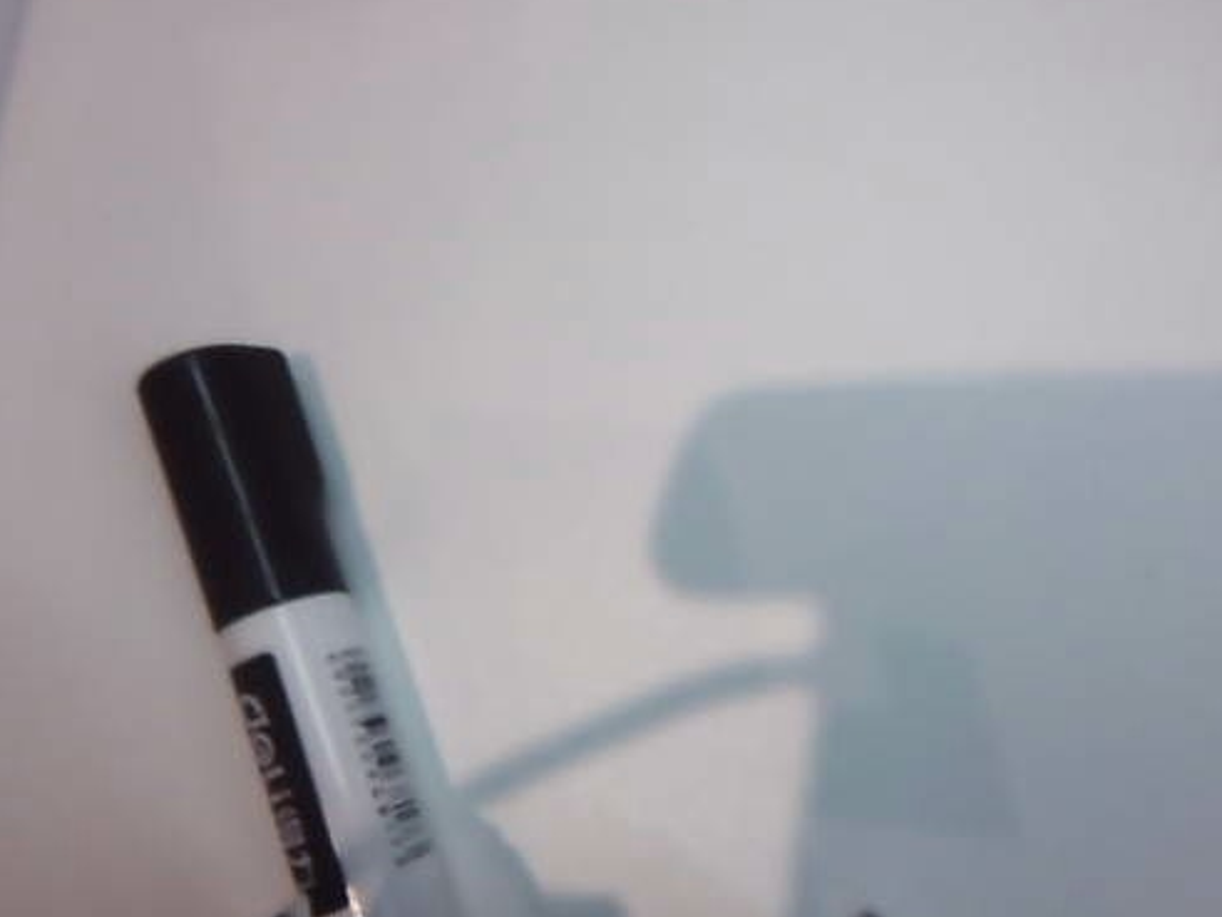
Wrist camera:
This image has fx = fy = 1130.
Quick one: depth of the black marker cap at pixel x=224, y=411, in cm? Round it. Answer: Approx. 13 centimeters.
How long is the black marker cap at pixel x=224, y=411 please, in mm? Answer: Approx. 30 millimeters.
